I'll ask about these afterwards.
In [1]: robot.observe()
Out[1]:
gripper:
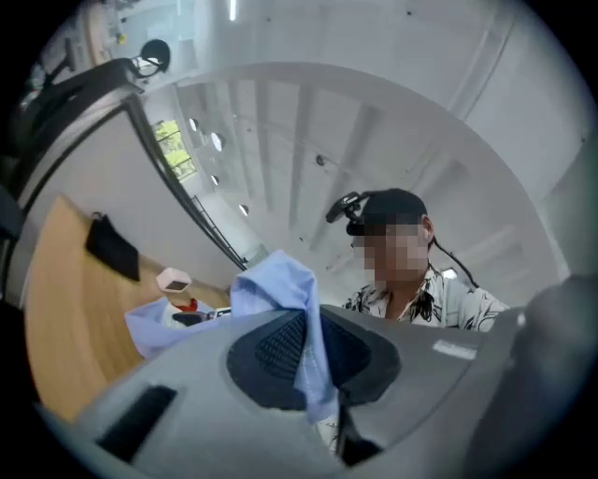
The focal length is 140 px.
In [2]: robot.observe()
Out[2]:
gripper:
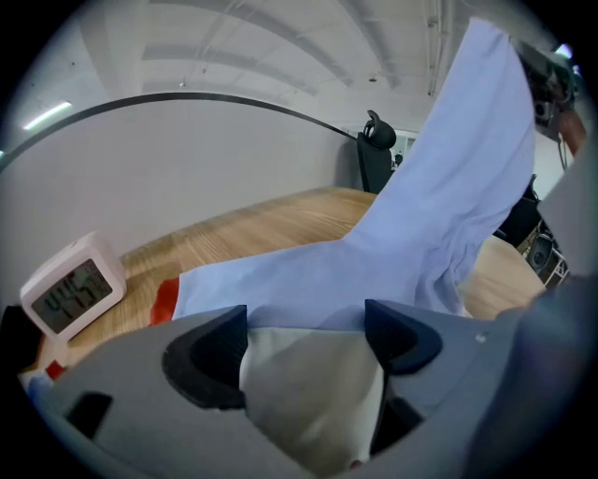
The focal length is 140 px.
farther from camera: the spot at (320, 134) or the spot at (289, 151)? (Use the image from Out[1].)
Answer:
The spot at (289, 151).
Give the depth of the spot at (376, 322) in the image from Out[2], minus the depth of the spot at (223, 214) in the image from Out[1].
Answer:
-6.68 m.
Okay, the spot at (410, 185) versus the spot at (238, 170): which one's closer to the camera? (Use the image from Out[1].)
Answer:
The spot at (410, 185).
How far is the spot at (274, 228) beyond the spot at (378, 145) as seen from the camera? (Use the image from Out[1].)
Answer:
5.00 m.
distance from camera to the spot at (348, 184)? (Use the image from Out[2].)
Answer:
0.76 m.
